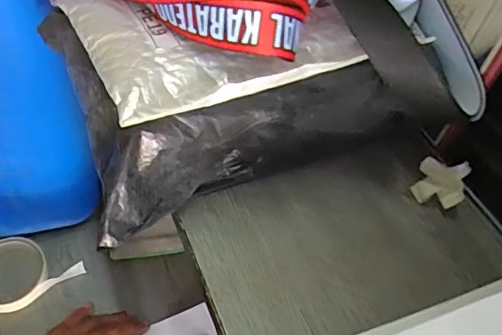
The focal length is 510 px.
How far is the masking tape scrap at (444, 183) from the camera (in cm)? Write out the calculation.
Edges: (410, 186), (464, 199)
Physical size ≈ 3.9 cm
Size in pixels = √((464 - 410)² + (199 - 186)²) = 56 px
Depth = focal length × physical size / size in pixels = 510 × 3.9 / 56 = 35.5 cm
